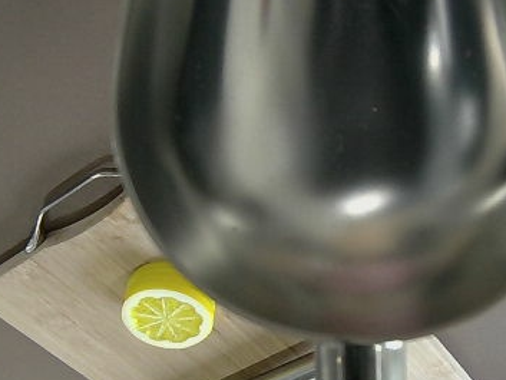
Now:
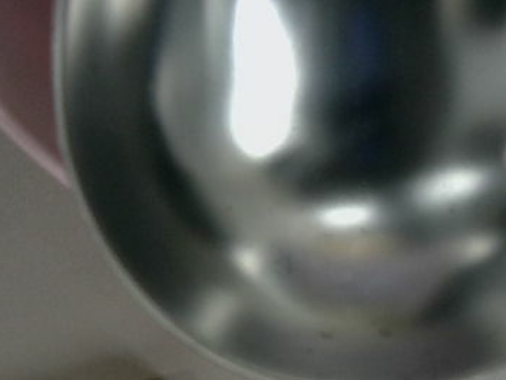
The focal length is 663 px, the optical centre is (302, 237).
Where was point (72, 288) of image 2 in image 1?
hidden
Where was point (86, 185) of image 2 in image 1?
moved
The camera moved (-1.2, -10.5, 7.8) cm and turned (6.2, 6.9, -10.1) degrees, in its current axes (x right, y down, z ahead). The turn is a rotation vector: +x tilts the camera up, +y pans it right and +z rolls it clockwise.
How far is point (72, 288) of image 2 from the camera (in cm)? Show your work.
Match in image 1: hidden, so can't triangulate
Estimated depth ≈ 26.6 cm
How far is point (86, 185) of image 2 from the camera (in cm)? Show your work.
Match in image 1: it moved, so can't triangulate
Estimated depth ≈ 10.3 cm
